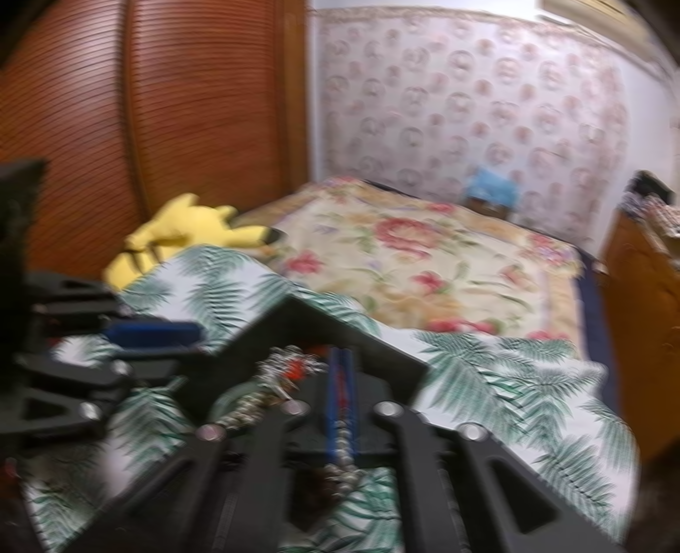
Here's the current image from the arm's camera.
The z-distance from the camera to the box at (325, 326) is 20.0 centimeters.
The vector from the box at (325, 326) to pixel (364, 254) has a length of 70.1 centimeters.
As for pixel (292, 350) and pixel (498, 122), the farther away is pixel (498, 122).
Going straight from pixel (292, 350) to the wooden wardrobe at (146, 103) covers 94.9 centimeters.
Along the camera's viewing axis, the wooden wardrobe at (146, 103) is 57.4 centimeters out.
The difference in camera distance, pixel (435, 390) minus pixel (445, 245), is -74.9 centimeters.
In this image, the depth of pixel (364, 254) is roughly 88.6 centimeters.
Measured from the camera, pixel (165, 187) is 77.8 centimeters away.
